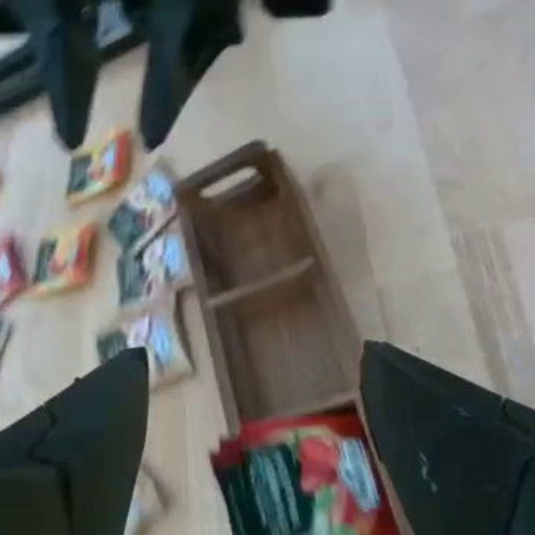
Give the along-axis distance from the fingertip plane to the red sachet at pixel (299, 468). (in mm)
about 83 mm

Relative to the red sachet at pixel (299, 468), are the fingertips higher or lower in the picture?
higher

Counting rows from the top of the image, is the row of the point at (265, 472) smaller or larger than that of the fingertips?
larger

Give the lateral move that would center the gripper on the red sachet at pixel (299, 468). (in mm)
33 mm right

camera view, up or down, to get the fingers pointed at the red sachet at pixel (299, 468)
down

